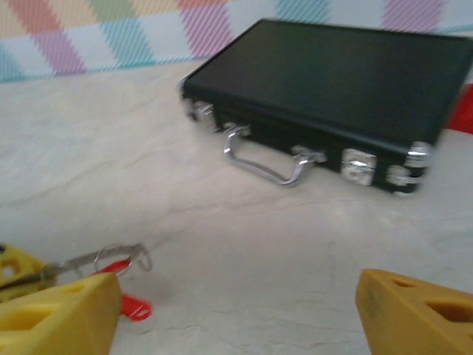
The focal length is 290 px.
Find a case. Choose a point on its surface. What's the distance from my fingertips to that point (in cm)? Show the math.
Where the fingertips would meet: at (237, 288), depth ≈ 9.3 cm
Case: at (332, 81), depth ≈ 31.3 cm
Forward = object depth - fingertip depth = 31.3 - 9.3 = 22.0 cm
Right of the fingertips ≈ 10.7 cm
Down from the fingertips ≈ -14.0 cm
Total distance = sqrt(forward^2 + right^2 + down^2) = sqrt(22.0^2 + 10.7^2 + (-14.0)^2) = 28.2 cm
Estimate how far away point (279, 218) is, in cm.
29.1
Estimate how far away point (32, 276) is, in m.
0.180
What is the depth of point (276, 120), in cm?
30.2
